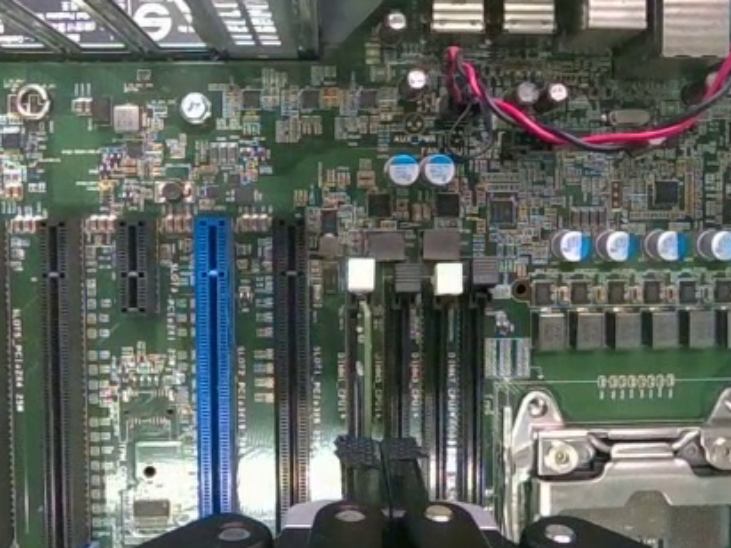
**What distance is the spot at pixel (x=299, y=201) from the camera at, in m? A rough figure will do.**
0.19 m

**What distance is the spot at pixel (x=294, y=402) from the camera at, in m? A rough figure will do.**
0.19 m

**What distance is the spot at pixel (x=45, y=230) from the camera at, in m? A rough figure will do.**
0.18 m

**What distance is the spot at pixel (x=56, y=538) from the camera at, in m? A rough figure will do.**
0.19 m

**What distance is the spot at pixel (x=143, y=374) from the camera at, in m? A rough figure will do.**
0.19 m

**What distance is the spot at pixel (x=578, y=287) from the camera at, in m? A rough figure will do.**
0.20 m

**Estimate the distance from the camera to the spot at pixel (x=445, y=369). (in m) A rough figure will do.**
0.19 m

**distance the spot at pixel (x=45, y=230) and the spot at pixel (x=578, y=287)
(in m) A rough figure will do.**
0.14 m

